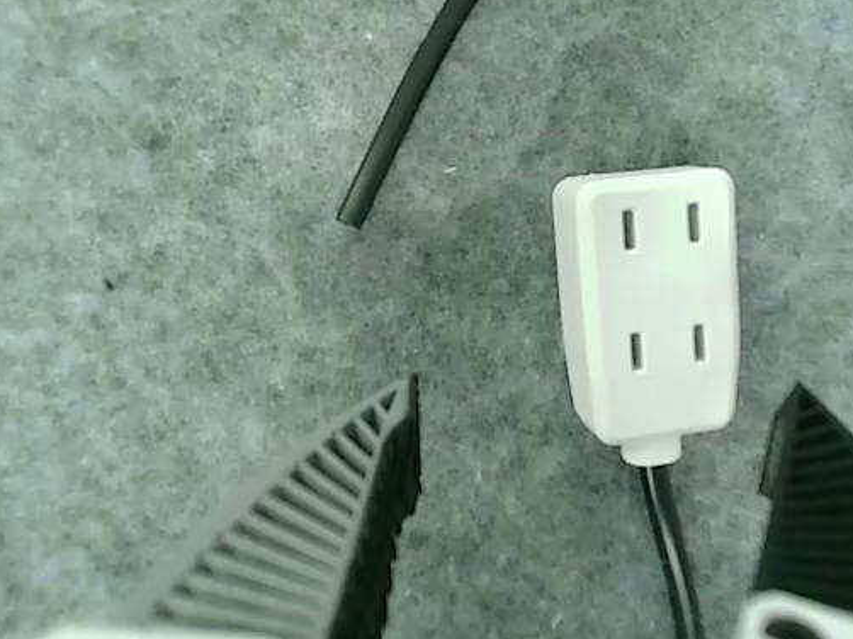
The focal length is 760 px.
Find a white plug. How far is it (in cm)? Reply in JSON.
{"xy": [643, 238], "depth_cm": 13.3}
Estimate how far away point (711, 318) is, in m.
0.14
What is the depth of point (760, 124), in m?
0.16
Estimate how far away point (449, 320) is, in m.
0.15
